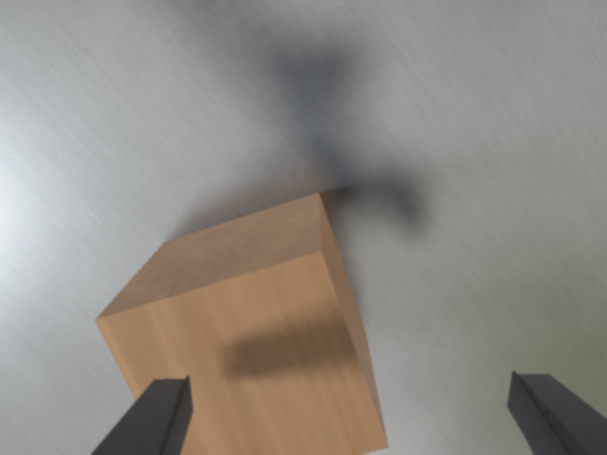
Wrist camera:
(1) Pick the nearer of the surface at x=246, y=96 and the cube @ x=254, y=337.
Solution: The cube @ x=254, y=337
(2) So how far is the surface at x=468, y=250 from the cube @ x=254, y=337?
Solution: About 8.5 cm
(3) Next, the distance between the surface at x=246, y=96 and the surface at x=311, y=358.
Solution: About 8.1 cm
